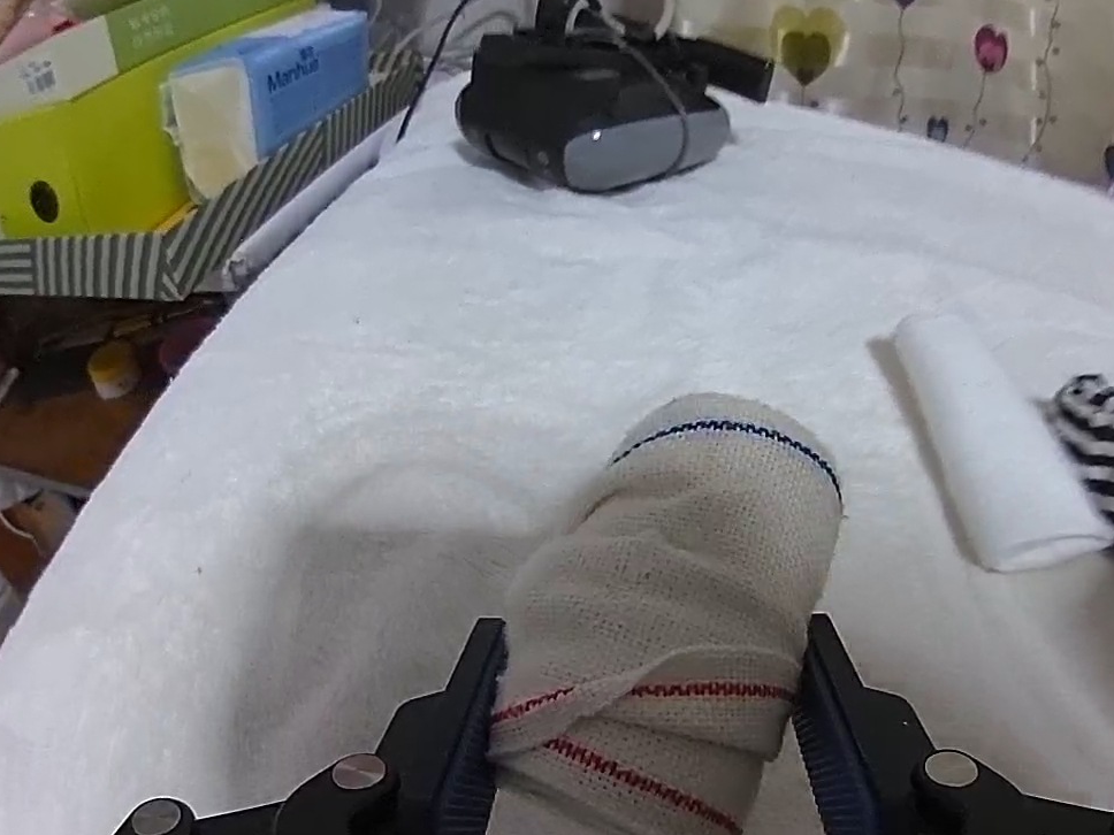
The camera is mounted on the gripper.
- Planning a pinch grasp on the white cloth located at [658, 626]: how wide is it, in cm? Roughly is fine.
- 4cm
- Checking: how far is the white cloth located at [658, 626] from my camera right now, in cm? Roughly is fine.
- 9cm
